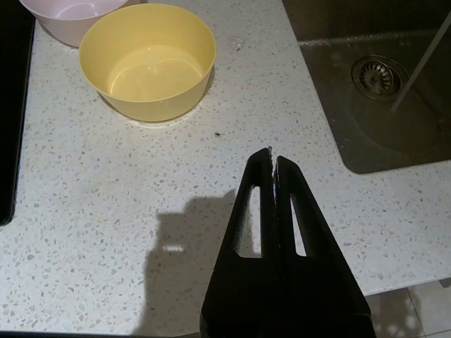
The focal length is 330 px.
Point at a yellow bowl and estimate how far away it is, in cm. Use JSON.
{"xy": [149, 61], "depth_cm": 33.8}
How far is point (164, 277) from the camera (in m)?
0.249
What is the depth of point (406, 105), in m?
0.636
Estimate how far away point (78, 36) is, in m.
0.322
